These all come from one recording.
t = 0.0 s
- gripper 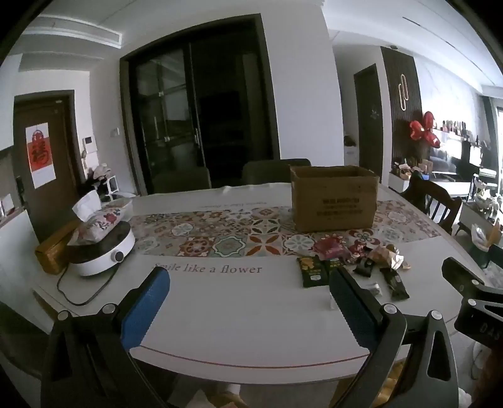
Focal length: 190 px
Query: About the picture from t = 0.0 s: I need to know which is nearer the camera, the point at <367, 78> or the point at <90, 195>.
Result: The closer one is the point at <90, 195>.
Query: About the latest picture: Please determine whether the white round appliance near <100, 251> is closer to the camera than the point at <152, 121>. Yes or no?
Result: yes
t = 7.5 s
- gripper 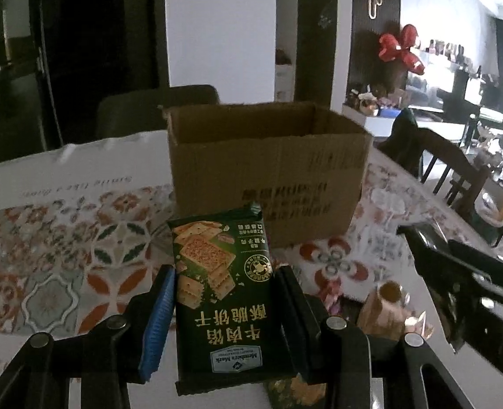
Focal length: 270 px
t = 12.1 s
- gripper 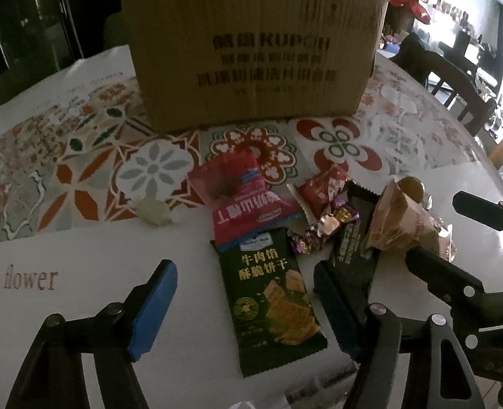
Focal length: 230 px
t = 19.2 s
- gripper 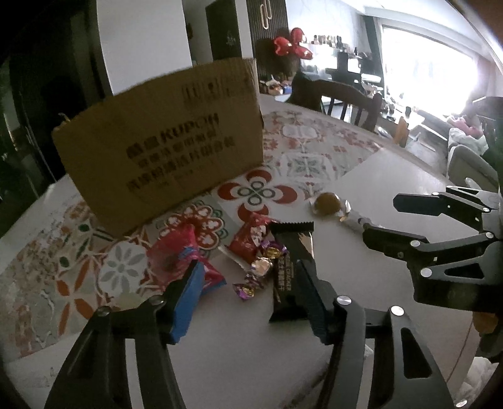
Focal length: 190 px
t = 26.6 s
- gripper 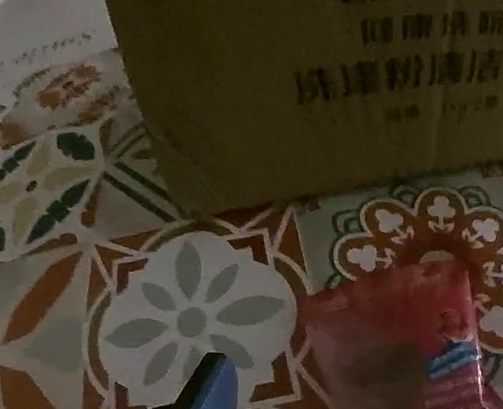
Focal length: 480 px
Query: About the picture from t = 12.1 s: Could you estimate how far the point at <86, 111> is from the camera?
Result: Roughly 0.26 m.
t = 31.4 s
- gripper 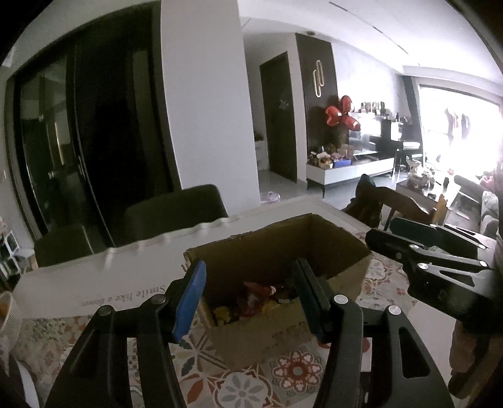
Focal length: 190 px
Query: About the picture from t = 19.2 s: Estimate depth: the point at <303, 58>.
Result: Estimated at 1.88 m.
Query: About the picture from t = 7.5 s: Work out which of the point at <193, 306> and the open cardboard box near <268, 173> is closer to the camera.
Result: Should be the point at <193, 306>.
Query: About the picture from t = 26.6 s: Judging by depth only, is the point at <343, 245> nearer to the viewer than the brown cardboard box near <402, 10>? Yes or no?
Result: no
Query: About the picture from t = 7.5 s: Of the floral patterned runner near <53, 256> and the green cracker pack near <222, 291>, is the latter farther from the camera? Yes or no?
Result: no
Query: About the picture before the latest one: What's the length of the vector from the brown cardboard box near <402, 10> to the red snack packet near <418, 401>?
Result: Roughly 0.11 m in a straight line.
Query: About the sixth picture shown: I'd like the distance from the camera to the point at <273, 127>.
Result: Close to 3.17 m.
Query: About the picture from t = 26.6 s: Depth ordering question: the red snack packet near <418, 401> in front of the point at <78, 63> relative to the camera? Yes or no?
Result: yes
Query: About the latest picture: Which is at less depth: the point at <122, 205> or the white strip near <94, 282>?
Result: The white strip near <94, 282> is nearer.
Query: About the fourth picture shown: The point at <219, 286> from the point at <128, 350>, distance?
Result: They're about 0.11 m apart.
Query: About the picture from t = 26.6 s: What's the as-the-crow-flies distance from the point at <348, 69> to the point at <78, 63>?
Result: 0.26 m or so.
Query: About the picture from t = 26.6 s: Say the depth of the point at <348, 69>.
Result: 0.15 m.
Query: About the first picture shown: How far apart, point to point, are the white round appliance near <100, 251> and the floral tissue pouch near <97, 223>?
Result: It comes to 0.09 m.
